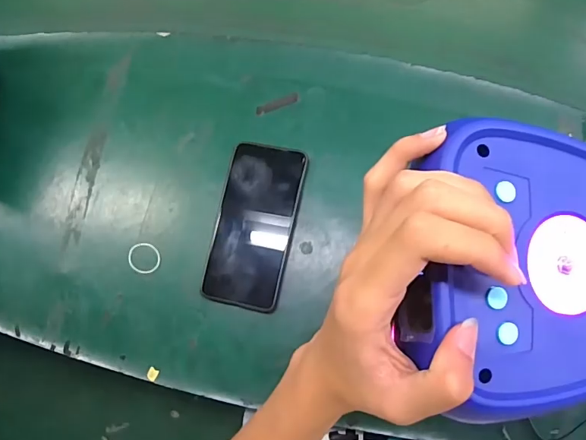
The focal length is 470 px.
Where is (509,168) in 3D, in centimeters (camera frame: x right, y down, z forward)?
(11.0, -2.8, 22.0)

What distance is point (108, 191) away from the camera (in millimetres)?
503

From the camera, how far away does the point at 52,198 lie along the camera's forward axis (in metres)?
0.507

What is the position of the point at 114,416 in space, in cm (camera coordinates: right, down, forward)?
(-52.5, 55.4, 119.0)

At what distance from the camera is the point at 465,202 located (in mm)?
187

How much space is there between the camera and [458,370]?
18.1cm

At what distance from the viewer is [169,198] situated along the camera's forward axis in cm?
49.4

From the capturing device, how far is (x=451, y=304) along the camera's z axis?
0.205m

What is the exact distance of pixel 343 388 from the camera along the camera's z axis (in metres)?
0.233

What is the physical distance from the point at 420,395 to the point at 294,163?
31.7 cm

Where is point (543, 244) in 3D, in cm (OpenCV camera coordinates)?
(13.0, 1.0, 21.8)

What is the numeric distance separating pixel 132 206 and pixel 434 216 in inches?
15.39

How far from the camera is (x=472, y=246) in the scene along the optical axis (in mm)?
177

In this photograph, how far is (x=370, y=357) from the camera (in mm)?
207
